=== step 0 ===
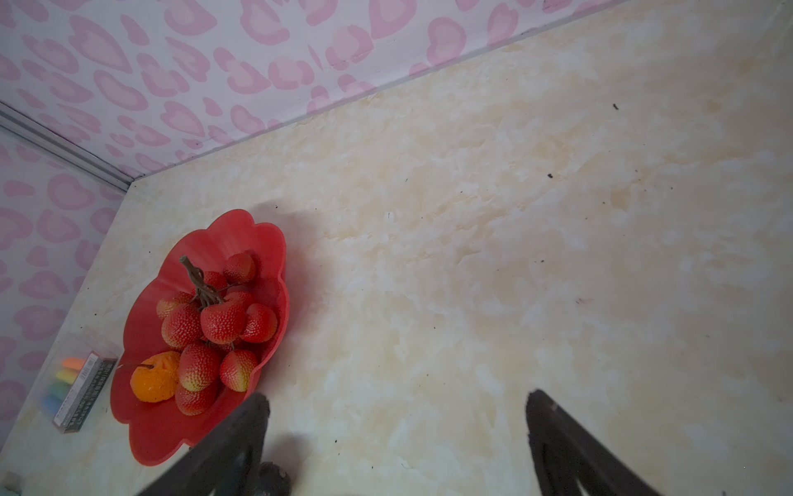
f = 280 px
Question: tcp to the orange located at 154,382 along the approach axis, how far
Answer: 5.8 inches

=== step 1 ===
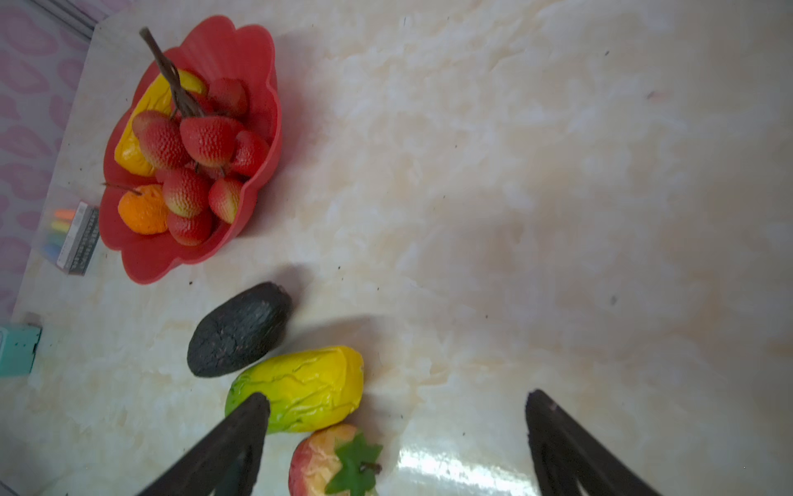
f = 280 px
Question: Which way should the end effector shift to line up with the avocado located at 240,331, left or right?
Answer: Left

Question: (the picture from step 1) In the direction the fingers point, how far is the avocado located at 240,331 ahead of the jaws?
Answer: 3.9 inches

